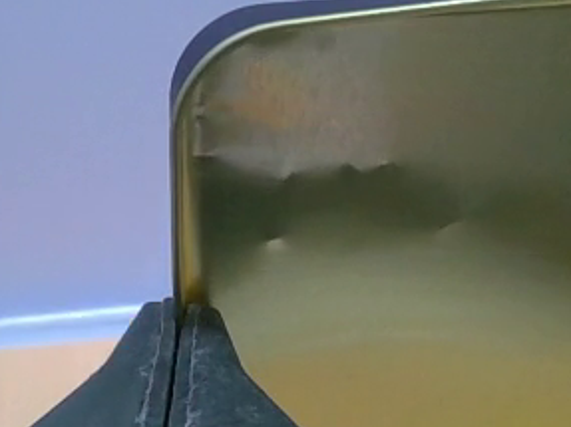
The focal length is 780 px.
sensor-to-surface at (371, 58) distance:
0.12 metres.
the surface at (355, 167) observed depth:
0.14 metres.
the surface at (20, 50) range from camera:
0.55 metres.
distance to the surface at (4, 16) minus distance to the surface at (239, 257):
0.40 metres.
the surface at (536, 42) z distance from camera:
0.13 metres.
depth reading for the surface at (44, 420):
0.09 metres.
